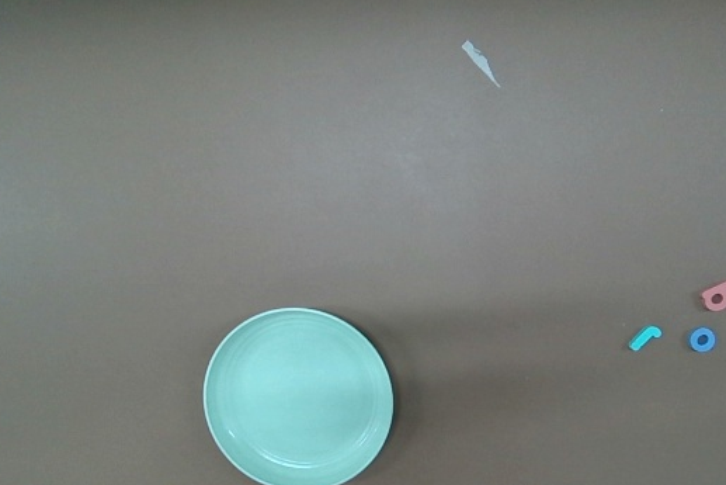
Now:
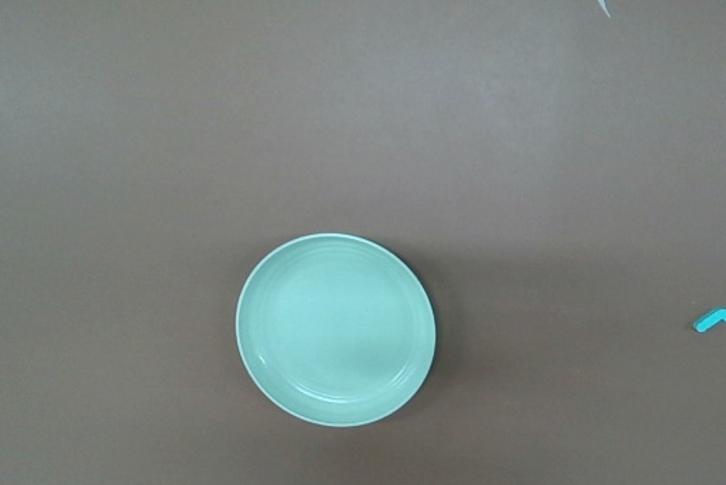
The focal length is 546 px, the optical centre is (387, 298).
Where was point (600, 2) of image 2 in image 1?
[489, 75]
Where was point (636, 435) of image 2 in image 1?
[598, 457]
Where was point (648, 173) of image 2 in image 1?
[559, 215]
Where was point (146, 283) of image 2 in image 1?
[116, 378]
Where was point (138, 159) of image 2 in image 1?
[97, 265]
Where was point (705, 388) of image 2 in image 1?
[652, 403]
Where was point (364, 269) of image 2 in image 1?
[318, 337]
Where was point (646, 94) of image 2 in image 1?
[544, 147]
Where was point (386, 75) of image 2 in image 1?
[313, 161]
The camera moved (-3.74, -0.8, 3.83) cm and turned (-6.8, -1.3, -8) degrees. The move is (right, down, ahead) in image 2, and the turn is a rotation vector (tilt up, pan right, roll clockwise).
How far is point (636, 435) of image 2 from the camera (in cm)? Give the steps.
Same point in image 1: (598, 457)
Lens distortion: small
With the camera's turn undone = (598, 457) rotated by (6.8, 1.3, 8) degrees = (586, 418)
Shift in x = 586 - 636 = -50 px
Pixels from centre = 586 - 387 = 199 px
Depth = (focal length * move right - pixels from centre * move ahead) / shift = (546 * (-3.74) - 199 * 3.83) / (-50) = (-2042.04 - 762.17) / (-50) = -2804.21 / (-50) = 56.1 cm
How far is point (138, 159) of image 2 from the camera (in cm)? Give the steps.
Same point in image 1: (97, 265)
Lens distortion: small
With the camera's turn undone = (97, 265) rotated by (6.8, 1.3, 8) degrees = (119, 160)
Shift in x = 119 - 138 = -19 px
Pixels from centre = 119 - 387 = -268 px
Depth = (focal length * move right - pixels from centre * move ahead) / shift = (546 * (-3.74) - (-268) * 3.83) / (-19) = (-2042.04 - (-1026.44)) / (-19) = -1015.6 / (-19) = 53.5 cm
